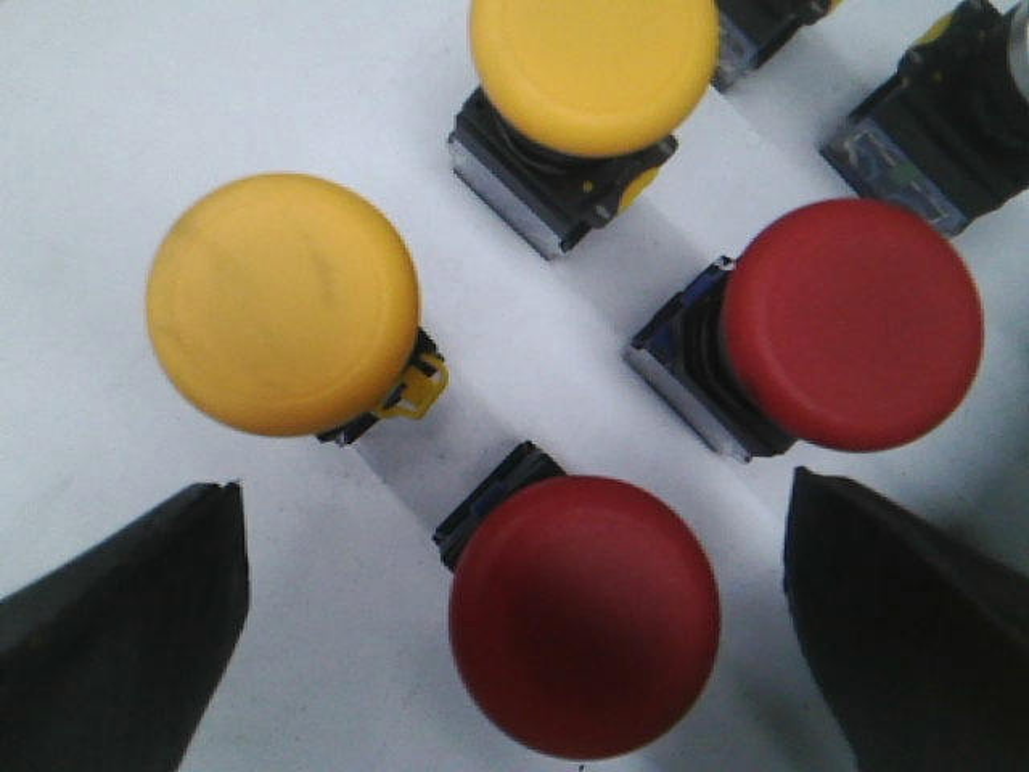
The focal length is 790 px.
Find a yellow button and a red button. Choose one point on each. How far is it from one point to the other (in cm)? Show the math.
Yellow button: pixel (283, 290), depth ≈ 11.1 cm
Red button: pixel (584, 599), depth ≈ 10.8 cm
Difference in the image plane ≈ 6.0 cm
Depth difference = 11.1 - 10.8 = 0.3 cm
Straight-line distance = √(difference in the image plane² + depth difference²) = √(6.0² + 0.3²) = 6.0 cm
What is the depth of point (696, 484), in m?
0.188
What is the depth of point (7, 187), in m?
0.182
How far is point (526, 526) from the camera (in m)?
0.110
